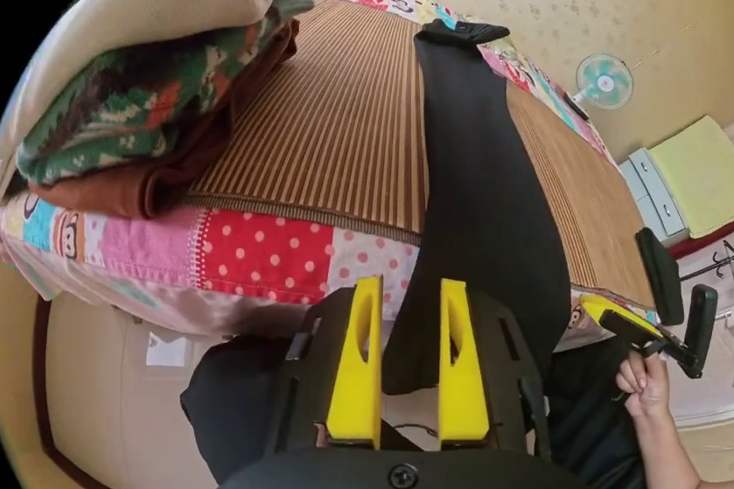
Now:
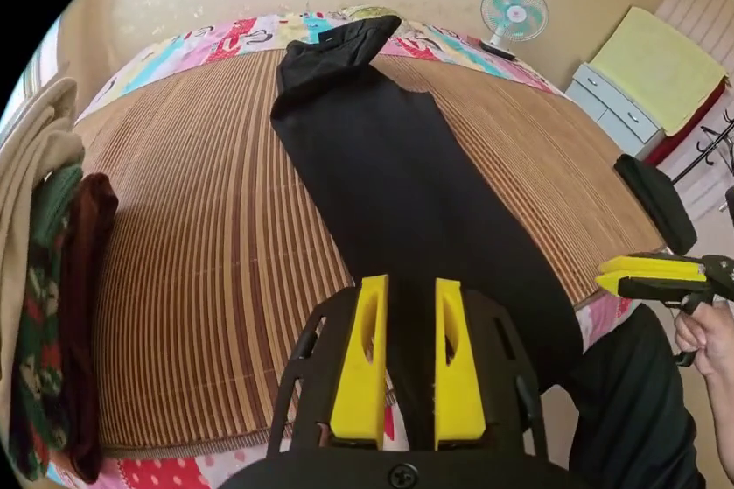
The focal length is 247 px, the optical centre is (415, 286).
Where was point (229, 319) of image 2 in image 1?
[398, 171]
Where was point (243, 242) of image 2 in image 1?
[411, 138]
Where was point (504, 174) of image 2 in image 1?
[561, 193]
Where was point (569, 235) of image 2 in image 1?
[591, 250]
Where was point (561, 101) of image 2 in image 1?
[612, 169]
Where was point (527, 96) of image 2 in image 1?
[588, 154]
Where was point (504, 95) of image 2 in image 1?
[572, 145]
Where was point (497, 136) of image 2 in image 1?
[561, 169]
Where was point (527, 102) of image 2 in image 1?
[587, 158]
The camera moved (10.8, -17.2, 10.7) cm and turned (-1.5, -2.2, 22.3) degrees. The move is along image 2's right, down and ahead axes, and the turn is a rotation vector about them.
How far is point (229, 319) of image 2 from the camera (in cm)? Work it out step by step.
Match in image 1: (398, 171)
Lens distortion: too large to triangulate
Depth ≈ 19.3 cm
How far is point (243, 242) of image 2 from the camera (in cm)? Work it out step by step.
Match in image 1: (411, 138)
Lens distortion: too large to triangulate
Depth ≈ 23.1 cm
